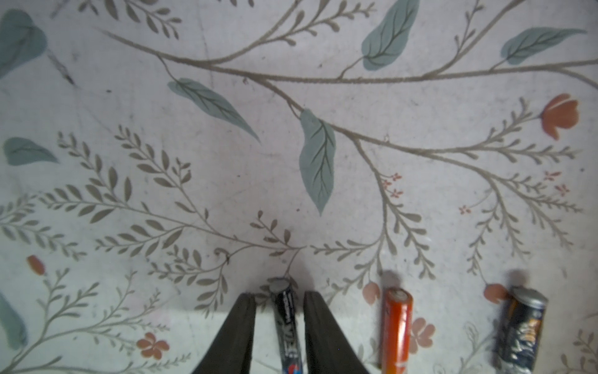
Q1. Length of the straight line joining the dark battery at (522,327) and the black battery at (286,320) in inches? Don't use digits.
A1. four inches

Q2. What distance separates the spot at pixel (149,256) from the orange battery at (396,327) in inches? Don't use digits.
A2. four inches

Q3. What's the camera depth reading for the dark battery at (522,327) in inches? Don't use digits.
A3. four inches

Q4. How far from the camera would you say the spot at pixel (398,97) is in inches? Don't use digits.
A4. three inches

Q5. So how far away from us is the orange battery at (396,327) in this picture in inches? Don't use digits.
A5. four inches

